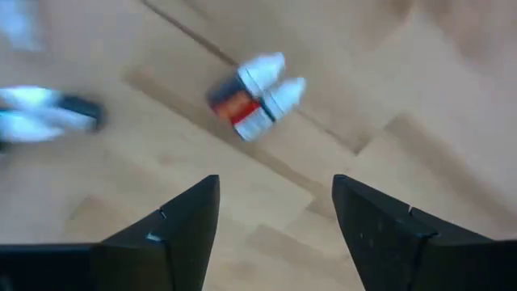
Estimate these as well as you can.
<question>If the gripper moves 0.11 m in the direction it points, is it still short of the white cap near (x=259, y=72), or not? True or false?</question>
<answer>false</answer>
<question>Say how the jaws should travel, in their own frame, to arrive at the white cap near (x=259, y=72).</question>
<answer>0.010 m to the left / 0.042 m up / 0.064 m forward</answer>
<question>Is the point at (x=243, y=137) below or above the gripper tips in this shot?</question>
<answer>above</answer>
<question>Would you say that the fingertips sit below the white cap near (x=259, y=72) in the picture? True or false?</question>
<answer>true</answer>
